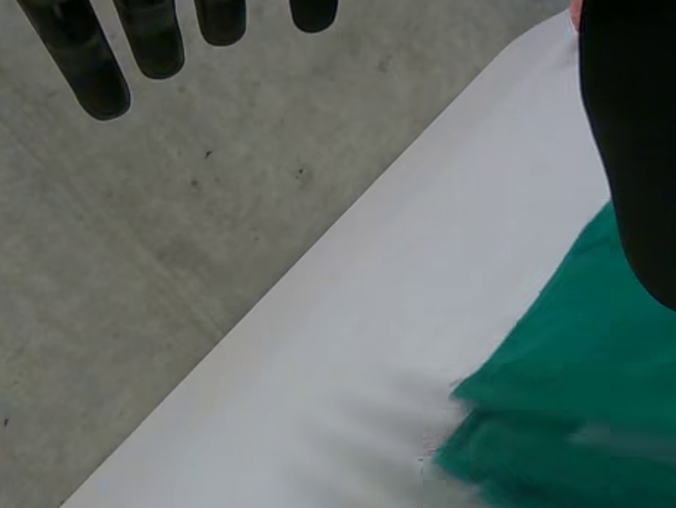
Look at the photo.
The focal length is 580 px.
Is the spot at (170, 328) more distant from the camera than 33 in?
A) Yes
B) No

B)

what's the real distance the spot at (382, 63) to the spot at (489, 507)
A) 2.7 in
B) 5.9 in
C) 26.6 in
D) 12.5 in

C)

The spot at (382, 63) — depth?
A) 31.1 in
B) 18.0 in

A)

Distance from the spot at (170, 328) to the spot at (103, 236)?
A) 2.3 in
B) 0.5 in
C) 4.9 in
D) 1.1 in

C)

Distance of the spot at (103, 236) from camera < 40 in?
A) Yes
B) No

A)

